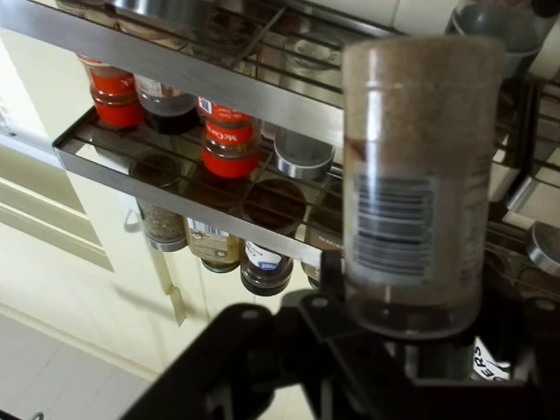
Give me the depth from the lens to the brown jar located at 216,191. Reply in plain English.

The brown jar located at 216,191 lies at roughly 35.5 centimeters from the camera.

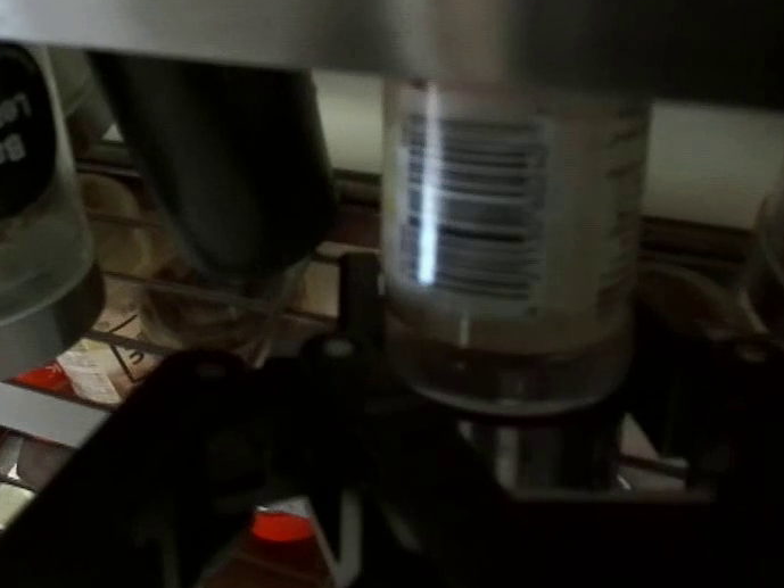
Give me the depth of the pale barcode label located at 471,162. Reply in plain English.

The pale barcode label located at 471,162 lies at roughly 11.6 centimeters from the camera.

